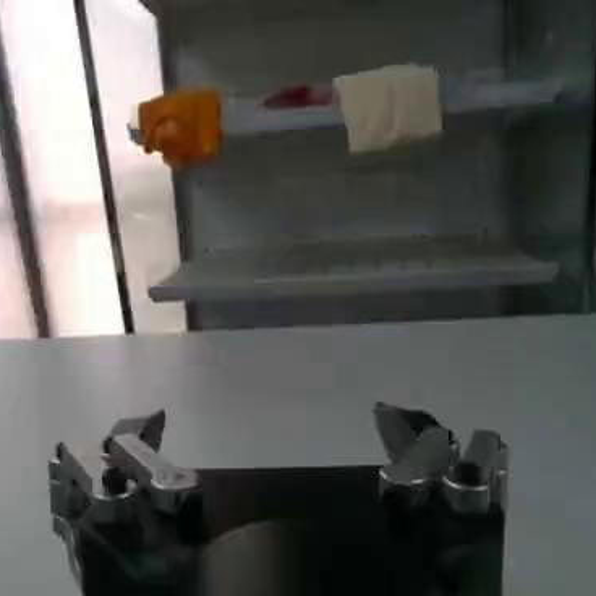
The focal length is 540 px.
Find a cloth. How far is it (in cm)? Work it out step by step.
Pixel: (392, 94)
Edges: (344, 116), (439, 96)
Size in pixels = √((439 - 344)² + (116 - 96)²) = 97 px
Physical size ≈ 18.9 cm
Depth = focal length × physical size / size in pixels = 540 × 18.9 / 97 = 105.2 cm
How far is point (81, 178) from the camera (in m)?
1.848
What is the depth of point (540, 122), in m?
1.297
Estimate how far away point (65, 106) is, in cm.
179.2
